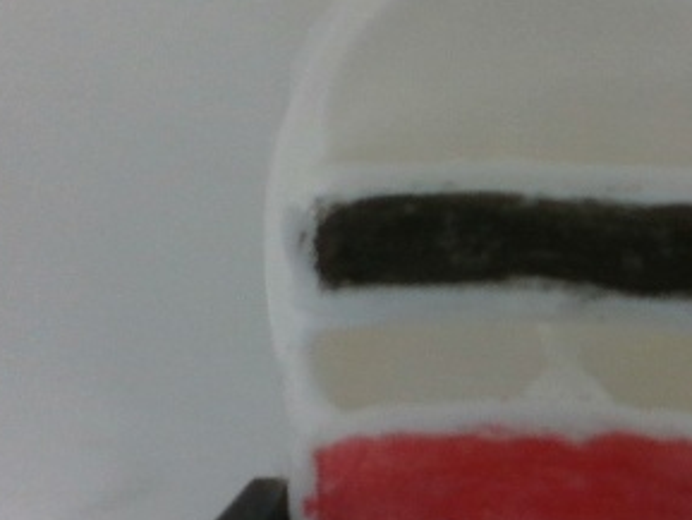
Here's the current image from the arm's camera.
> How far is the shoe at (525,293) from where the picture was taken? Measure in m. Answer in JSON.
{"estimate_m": 0.091}
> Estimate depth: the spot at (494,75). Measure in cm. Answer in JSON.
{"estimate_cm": 9.7}
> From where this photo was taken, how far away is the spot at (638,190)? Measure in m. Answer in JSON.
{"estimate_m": 0.091}
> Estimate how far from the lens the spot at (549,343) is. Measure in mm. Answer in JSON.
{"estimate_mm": 91}
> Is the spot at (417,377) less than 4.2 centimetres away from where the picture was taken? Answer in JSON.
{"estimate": false}
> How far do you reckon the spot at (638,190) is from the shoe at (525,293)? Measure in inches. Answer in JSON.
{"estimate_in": 0.5}
